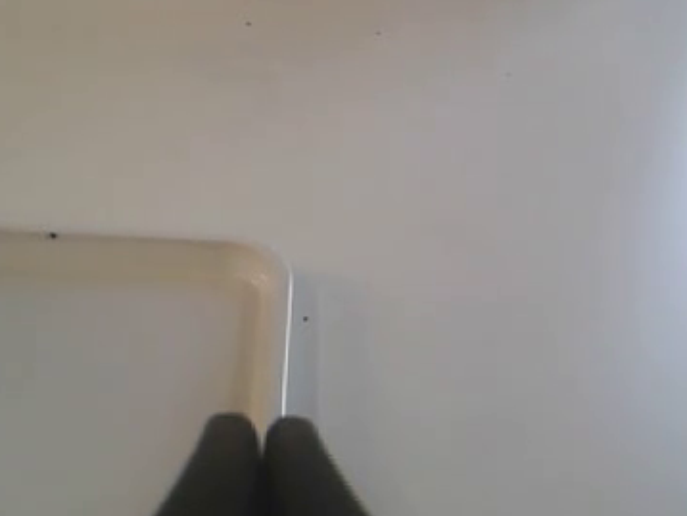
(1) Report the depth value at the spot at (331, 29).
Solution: It's about 64.2 cm away.
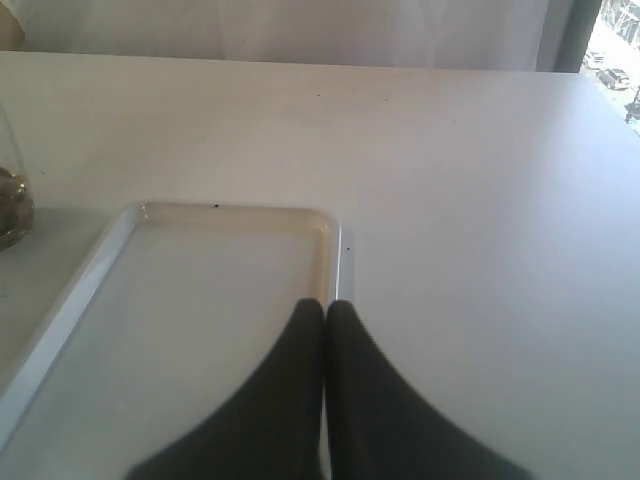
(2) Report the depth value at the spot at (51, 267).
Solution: It's about 37.2 cm away.
